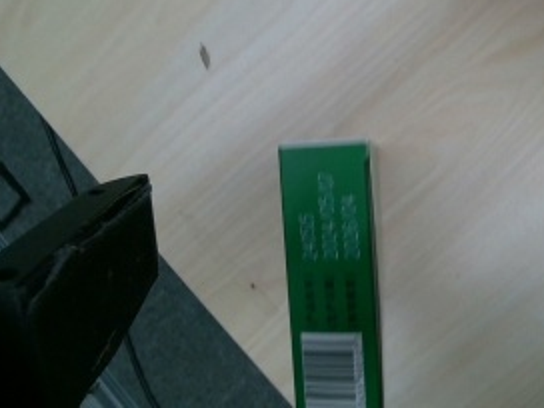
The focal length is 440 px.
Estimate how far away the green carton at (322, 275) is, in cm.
13.3
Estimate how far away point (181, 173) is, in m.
0.287
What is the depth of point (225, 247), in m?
0.286
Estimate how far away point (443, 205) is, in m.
0.267
